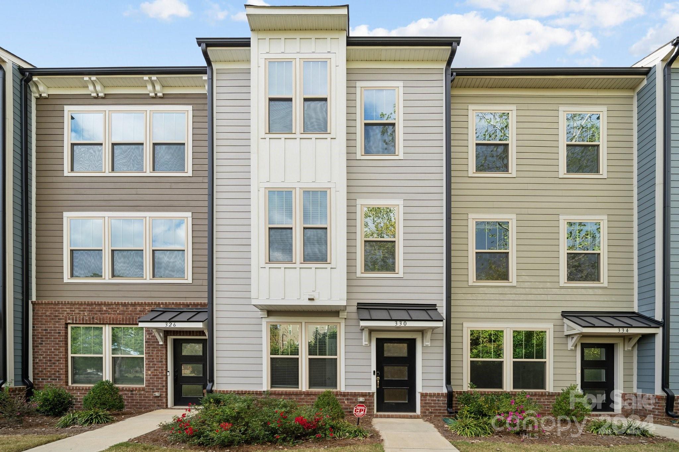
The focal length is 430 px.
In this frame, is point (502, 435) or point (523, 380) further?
point (523, 380)

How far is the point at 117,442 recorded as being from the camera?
7.74 m

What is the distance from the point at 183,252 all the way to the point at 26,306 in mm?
3999

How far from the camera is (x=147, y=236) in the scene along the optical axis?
34.6ft

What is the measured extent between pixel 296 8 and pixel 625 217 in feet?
30.4

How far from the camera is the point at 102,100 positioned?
1082cm

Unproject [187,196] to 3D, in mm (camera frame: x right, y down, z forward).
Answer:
(-3798, -736, 10602)

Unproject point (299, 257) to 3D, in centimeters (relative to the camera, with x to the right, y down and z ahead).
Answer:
(-87, 69, 932)

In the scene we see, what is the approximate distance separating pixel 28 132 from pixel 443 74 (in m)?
10.3

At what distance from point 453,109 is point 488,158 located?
4.92 feet

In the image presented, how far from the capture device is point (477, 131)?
35.0 ft

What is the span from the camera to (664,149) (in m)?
9.78

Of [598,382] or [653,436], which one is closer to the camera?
[653,436]

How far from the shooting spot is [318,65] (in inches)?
380

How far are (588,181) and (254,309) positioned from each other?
8.75 m

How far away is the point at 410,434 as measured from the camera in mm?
8398

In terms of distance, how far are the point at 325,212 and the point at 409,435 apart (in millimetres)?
4859

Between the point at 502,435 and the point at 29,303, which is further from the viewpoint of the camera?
the point at 29,303

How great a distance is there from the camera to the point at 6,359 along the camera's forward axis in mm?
9922

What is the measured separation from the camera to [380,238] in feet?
32.9

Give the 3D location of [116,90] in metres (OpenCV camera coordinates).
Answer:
(-5.67, -3.45, 10.82)
